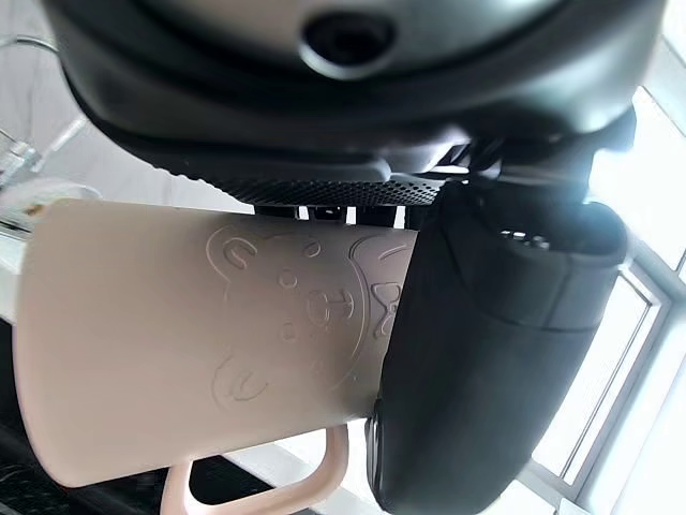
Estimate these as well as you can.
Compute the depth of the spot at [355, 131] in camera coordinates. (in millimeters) 55 mm
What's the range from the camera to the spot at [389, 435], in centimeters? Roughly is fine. 10 cm
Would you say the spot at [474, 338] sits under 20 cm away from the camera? yep
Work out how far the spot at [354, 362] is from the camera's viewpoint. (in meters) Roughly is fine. 0.10 m
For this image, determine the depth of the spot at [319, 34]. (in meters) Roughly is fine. 0.05 m
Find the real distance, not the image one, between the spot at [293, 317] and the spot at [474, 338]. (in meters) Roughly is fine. 0.05 m
